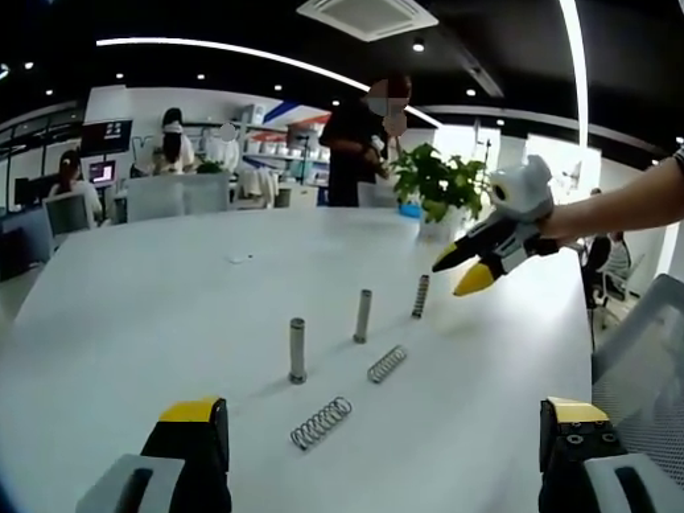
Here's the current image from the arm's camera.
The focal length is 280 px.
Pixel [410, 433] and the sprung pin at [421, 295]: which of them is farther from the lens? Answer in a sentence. Between pixel [410, 433] and the sprung pin at [421, 295], the more distant from the lens is the sprung pin at [421, 295].
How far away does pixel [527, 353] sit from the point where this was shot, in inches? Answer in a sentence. From where the picture was taken, pixel [527, 353] is about 11.0in away.
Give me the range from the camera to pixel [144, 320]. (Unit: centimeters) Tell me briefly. Along the camera's viewing axis, pixel [144, 320] is 26.6cm out.
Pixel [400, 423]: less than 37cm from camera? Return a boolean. true
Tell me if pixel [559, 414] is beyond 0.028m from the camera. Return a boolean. true
